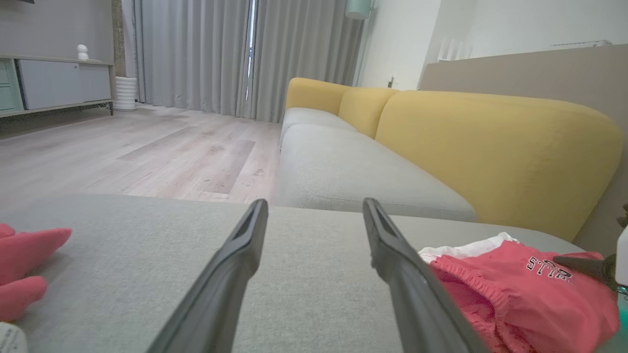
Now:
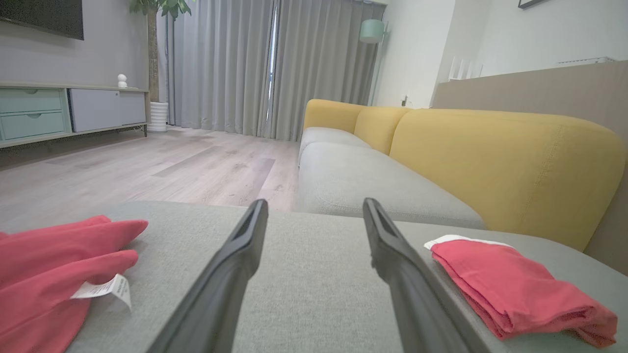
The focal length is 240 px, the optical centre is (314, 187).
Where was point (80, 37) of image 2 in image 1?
[30, 1]
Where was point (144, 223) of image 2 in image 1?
[65, 233]
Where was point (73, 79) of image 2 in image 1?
[23, 49]
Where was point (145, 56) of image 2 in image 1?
[108, 24]
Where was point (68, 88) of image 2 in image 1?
[17, 59]
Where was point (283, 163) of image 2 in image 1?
[264, 146]
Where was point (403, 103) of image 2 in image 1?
[389, 84]
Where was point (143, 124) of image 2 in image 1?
[108, 101]
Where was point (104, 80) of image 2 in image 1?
[61, 51]
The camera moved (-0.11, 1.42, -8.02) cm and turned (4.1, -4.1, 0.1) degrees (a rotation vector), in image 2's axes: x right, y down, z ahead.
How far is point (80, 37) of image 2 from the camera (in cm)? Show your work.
Match in image 1: (30, 1)
Lens distortion: too large to triangulate
Estimated depth: about 189.5 cm
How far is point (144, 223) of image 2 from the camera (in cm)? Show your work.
Match in image 1: (65, 233)
Lens distortion: too large to triangulate
Estimated depth: about 32.5 cm
